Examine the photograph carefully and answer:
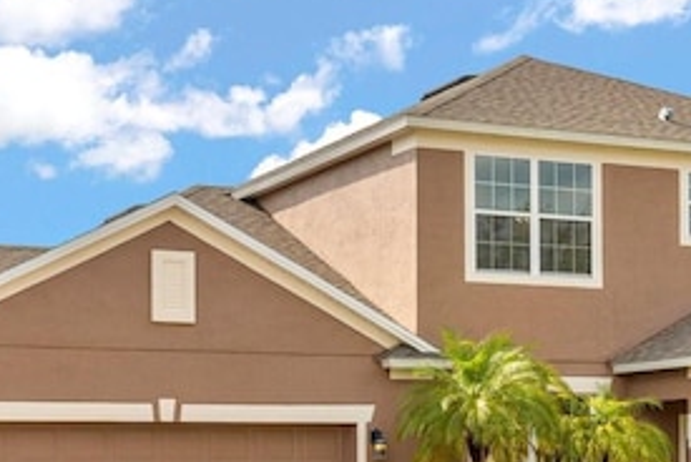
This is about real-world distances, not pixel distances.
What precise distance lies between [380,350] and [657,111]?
20.6 feet

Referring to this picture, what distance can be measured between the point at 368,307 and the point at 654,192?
4967 mm

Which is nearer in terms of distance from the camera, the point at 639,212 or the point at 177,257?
the point at 177,257

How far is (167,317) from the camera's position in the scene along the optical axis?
18162 millimetres

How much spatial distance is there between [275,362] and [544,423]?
10.7 ft

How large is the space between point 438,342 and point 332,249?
9.41 feet

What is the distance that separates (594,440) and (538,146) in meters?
4.44

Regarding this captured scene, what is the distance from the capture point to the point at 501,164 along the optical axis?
68.4 feet

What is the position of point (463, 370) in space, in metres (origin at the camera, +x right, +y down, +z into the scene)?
(1.38, 1.63, 18.31)

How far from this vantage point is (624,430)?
18.4m

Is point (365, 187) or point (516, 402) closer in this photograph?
point (516, 402)

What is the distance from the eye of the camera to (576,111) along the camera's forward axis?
21.9 meters

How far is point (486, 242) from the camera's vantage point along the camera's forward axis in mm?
20702

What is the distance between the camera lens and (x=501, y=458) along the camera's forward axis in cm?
1813

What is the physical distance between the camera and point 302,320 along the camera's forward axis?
18.9 m

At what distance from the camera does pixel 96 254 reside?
58.5 ft

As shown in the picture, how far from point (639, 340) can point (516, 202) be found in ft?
8.52

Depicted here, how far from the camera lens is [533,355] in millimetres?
20591

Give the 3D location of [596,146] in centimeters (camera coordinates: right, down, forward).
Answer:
(336, -112, 2130)

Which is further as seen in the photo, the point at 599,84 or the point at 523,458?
the point at 599,84

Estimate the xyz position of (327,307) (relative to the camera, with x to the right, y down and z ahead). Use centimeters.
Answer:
(-21, 93, 1897)
